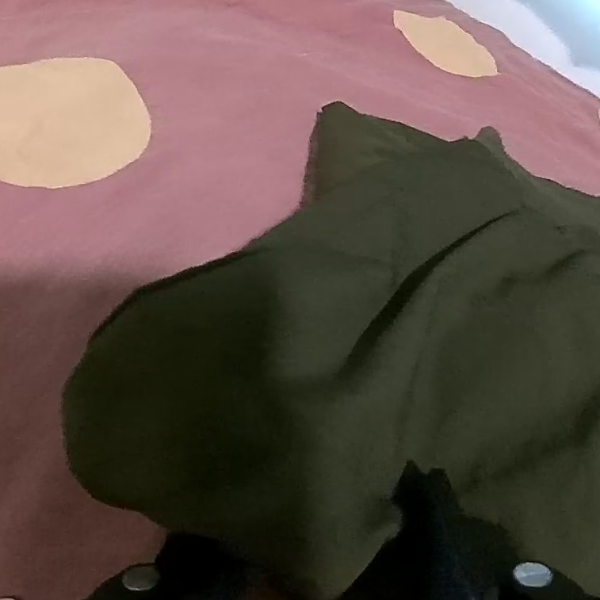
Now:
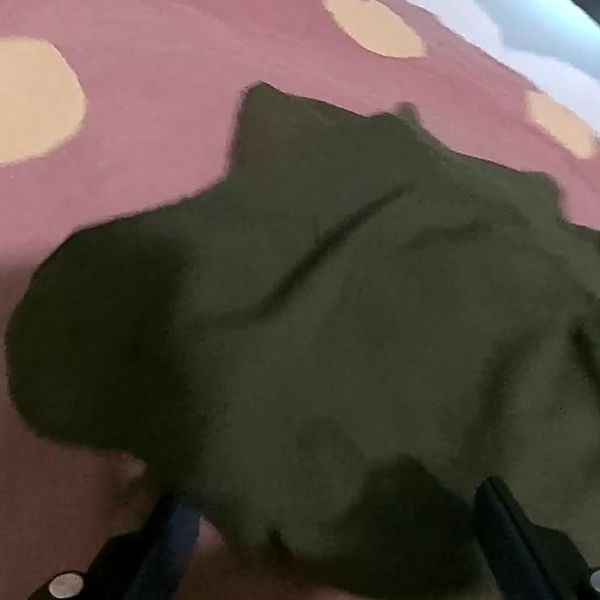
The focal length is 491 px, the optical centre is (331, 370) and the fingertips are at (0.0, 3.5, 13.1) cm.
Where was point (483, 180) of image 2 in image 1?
[568, 209]
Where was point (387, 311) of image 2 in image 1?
[481, 349]
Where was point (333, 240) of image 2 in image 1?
[423, 272]
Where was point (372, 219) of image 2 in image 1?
[460, 253]
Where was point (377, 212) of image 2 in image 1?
[466, 245]
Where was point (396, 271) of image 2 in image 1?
[485, 308]
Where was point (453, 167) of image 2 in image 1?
[539, 196]
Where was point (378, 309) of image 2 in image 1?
[471, 347]
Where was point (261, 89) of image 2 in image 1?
[338, 109]
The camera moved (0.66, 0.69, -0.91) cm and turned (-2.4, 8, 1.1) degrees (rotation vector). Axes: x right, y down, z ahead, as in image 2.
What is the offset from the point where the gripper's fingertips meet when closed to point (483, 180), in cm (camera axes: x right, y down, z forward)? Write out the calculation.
Same point in image 1: (568, 209)
Lens distortion: too large to triangulate
Depth: about 24.5 cm
Right of the camera: about 8.3 cm
Down from the camera: about -10.4 cm
Offset = (right, down, depth) - fingertips = (8.3, -10.4, 24.5) - (0.0, 3.5, 13.1) = (8.3, -13.9, 11.4) cm
If I closed now, would that point be between the fingertips? no
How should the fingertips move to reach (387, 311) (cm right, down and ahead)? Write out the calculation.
Same point in image 1: (481, 349)
Lens distortion: too large to triangulate
Depth: about 16.6 cm
Right of the camera = (x - centre x) * depth / focal length = (387 - 331) * 16.6 / 491 = 1.9 cm
Down from the camera = (y - centre y) * depth / focal length = (311 - 370) * 16.6 / 491 = -2.0 cm
Offset = (right, down, depth) - fingertips = (1.9, -2.0, 16.6) - (0.0, 3.5, 13.1) = (1.9, -5.5, 3.5) cm
If I closed now, would that point be between the fingertips? no
